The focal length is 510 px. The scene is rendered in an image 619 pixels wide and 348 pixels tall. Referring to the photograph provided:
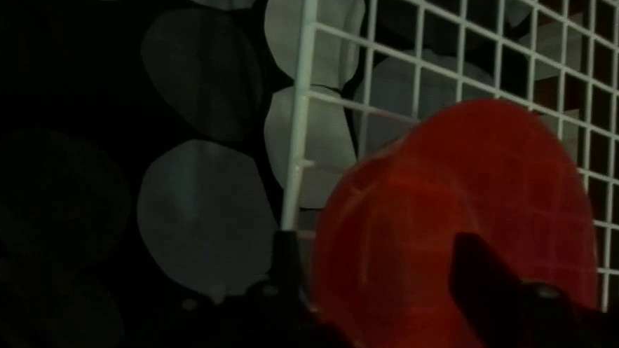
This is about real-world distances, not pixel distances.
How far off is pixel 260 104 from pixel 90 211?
129 millimetres

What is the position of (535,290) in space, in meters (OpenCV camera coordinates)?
(0.054, 0.028, 0.126)

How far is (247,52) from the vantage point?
1.118 ft

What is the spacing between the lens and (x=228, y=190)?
1.072ft

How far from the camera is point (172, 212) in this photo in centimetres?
30.5

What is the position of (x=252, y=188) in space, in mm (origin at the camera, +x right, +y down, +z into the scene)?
(-38, 9, 336)

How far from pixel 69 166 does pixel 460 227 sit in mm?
204

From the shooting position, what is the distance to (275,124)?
0.349 metres

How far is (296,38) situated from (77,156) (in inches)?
6.64

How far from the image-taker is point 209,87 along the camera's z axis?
32.5cm

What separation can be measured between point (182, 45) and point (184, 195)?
93mm

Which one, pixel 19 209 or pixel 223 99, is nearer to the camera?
pixel 19 209

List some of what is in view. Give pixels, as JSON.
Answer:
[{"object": "bowl", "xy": [416, 229]}]

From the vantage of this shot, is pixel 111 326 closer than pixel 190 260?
Yes

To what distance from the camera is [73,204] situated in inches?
10.78

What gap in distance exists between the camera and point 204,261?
0.315 meters

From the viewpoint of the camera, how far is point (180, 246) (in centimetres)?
30.7

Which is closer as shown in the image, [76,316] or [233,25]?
[76,316]
